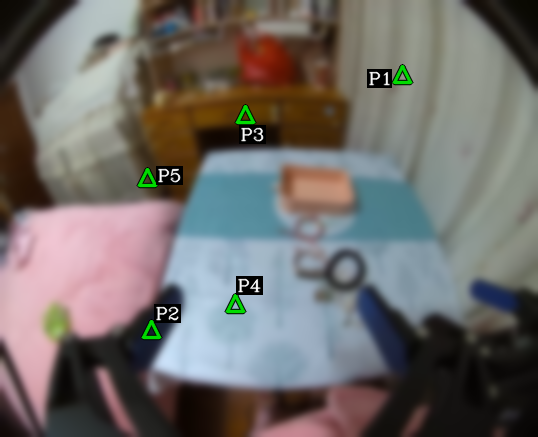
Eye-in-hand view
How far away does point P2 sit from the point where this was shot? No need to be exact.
The distance between the lens and point P2 is 7 cm.

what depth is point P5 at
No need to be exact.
The camera sees point P5 at a depth of 123 cm.

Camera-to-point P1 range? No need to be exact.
The distance between the lens and point P1 is 44 cm.

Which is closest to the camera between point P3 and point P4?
Point P3 and point P4 differ in depth, and the closer of them is point P4.

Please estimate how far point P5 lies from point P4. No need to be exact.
The distance separating point P5 and point P4 is roughly 127 cm.

